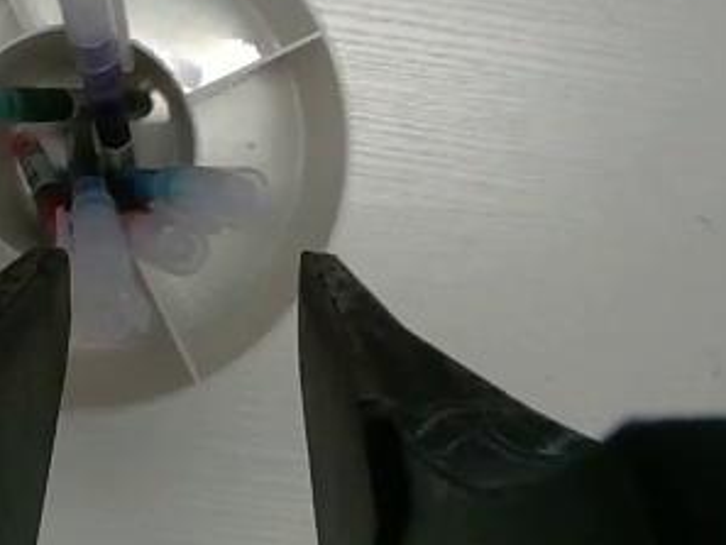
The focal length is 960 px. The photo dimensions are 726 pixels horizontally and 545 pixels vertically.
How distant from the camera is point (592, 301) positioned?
39.2cm

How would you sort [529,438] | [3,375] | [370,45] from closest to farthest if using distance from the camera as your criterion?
[529,438] < [3,375] < [370,45]

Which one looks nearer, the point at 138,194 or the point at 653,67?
the point at 138,194

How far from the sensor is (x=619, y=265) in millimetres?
393

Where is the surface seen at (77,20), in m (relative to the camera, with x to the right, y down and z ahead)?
(-0.064, -0.056, 0.205)

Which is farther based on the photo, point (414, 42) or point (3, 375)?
point (414, 42)

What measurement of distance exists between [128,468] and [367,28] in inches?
7.45

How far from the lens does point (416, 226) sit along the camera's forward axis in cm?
37.4

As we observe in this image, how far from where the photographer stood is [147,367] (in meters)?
0.28

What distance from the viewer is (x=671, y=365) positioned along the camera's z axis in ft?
1.32

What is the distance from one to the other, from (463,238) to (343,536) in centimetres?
27.1

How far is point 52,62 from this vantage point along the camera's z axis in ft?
0.77

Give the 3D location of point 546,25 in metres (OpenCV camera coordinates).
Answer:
(0.070, -0.095, 0.374)

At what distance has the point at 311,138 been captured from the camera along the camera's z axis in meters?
0.29

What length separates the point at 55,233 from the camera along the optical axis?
23.1 centimetres

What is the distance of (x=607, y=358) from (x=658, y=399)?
0.088 feet

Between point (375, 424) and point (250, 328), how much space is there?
0.20 metres

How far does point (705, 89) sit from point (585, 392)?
127 millimetres

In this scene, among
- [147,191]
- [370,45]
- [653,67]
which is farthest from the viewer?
[653,67]

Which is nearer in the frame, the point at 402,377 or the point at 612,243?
the point at 402,377

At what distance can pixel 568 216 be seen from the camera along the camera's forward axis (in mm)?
386

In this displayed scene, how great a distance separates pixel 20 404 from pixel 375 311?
4.8 cm

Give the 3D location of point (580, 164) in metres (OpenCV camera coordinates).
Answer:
(0.083, -0.042, 0.384)
